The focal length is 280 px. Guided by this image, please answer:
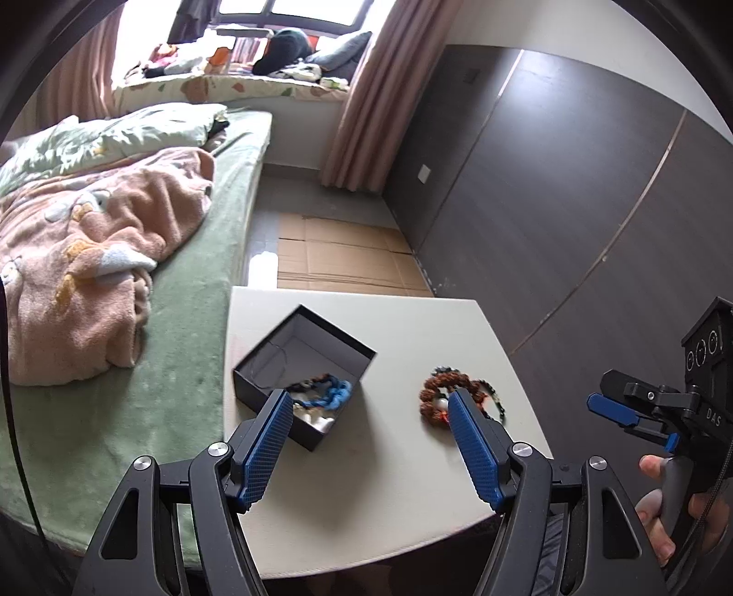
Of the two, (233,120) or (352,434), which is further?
(233,120)

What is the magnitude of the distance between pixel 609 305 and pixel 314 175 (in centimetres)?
172.8

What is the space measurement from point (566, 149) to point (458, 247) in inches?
24.17

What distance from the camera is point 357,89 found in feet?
3.70

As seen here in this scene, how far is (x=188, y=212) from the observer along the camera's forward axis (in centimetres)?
39.3

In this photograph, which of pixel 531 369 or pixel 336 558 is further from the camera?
pixel 531 369

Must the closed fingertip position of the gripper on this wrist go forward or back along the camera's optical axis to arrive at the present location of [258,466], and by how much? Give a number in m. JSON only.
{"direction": "back", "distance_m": 0.056}

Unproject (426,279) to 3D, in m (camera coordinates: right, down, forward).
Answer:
(0.278, -0.188, 1.328)

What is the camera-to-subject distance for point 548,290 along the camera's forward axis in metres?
0.71

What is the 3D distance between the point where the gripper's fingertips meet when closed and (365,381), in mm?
221

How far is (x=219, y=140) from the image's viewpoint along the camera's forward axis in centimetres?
67.8

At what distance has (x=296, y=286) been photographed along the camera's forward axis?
103.9 cm

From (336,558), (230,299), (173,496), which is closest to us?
(173,496)

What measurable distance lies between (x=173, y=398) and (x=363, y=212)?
1.55 metres

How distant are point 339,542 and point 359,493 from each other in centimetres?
5.8

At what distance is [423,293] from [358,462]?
1047mm

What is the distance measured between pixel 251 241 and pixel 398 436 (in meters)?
1.10

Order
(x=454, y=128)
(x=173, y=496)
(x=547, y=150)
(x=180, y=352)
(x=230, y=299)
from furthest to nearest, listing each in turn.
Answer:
(x=454, y=128) → (x=547, y=150) → (x=230, y=299) → (x=180, y=352) → (x=173, y=496)

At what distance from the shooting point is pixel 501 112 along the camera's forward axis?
2.635ft

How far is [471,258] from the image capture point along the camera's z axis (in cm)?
103.7

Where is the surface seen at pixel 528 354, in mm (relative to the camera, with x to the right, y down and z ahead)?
(498, 112, 770)

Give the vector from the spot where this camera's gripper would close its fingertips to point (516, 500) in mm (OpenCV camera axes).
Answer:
(38, 11, -78)

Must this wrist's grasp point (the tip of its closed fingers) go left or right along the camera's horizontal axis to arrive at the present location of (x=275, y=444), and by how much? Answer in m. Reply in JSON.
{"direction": "left", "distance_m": 0.033}

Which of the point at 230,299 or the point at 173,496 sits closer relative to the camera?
the point at 173,496

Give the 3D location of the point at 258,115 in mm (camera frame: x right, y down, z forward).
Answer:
(-551, -1016, 1063)

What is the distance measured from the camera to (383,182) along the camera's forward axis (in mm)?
1711

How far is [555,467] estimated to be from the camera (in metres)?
0.06
